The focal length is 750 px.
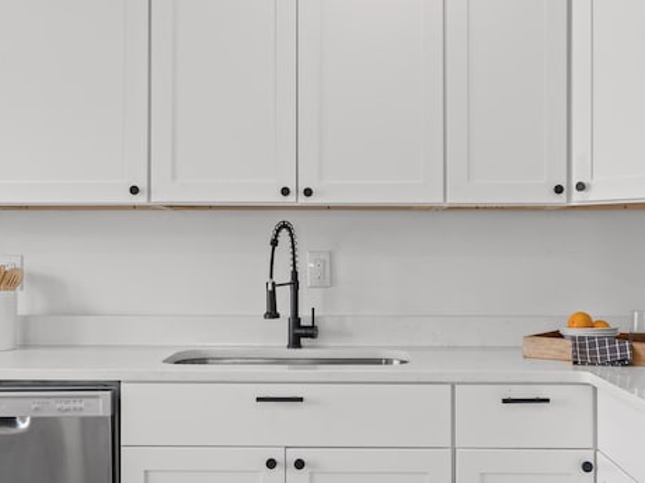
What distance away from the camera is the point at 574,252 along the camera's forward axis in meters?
2.59

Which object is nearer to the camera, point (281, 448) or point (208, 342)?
point (281, 448)

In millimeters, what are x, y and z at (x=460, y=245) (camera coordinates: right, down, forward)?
(479, 15, 2610)

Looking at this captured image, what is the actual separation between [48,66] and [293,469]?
4.62 ft

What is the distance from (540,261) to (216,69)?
1258 mm

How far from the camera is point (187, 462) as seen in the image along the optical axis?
2.03m

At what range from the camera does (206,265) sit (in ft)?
8.68

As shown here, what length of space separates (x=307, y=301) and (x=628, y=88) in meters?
1.23

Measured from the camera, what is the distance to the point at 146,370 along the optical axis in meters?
2.04

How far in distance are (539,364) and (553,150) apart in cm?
64

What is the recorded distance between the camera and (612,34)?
216 cm

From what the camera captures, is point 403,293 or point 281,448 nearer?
point 281,448

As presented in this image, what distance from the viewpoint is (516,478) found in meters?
2.00

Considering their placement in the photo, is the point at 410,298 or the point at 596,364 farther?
the point at 410,298

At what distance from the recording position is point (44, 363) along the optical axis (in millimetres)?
2169

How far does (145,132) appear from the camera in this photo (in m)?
2.30

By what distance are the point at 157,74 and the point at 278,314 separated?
2.77ft

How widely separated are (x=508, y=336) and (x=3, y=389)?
158cm

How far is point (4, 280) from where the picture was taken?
8.26ft

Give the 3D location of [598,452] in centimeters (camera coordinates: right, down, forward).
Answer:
(73, 56, 197)

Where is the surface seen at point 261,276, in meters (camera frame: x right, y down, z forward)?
(-0.21, 0.12, 2.64)
